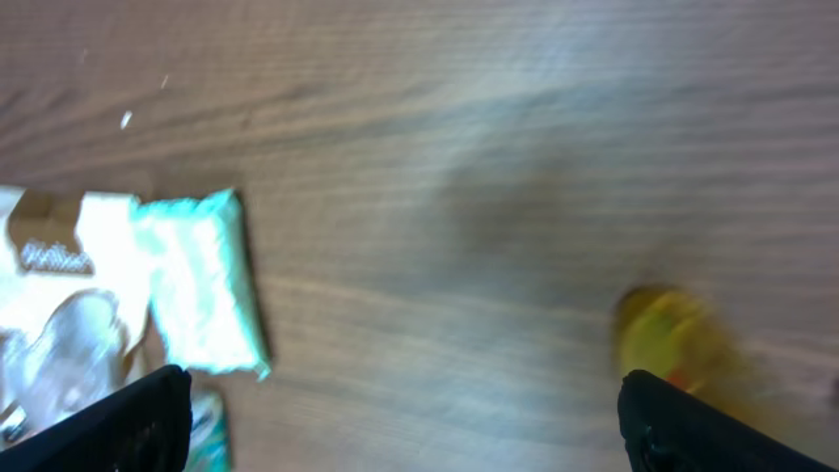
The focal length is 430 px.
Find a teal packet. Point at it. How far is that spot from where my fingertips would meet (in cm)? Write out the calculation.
Where the fingertips would meet: pixel (414, 390), depth ≈ 9.5 cm
Teal packet: pixel (188, 230), depth ≈ 25.8 cm
Ahead = object depth − fingertip depth = 25.8 − 9.5 = 16.3 cm
Right of the fingertips ≈ -13.8 cm
Down from the fingertips ≈ -3.7 cm
Total distance = √(ahead² + right² + down²) = √(16.3² + (-13.8)² + (-3.7)²) = 21.7 cm
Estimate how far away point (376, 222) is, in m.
0.25
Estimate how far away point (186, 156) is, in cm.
27.9
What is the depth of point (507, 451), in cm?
26.1
